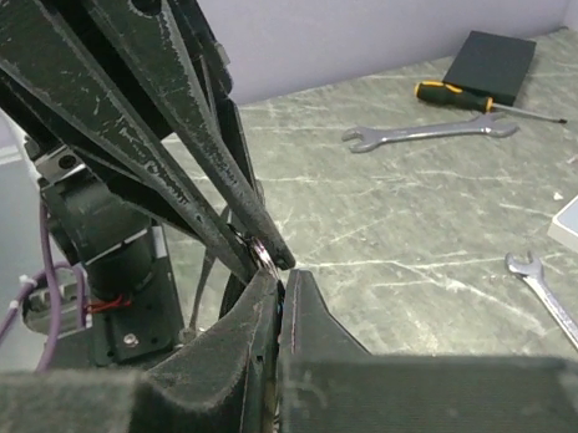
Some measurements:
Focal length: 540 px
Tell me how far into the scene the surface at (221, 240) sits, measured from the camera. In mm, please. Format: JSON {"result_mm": 148}
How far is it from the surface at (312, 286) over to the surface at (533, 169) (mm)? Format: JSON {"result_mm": 588}
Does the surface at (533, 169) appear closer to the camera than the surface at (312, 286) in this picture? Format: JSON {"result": false}
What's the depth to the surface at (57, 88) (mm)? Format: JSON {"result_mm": 138}
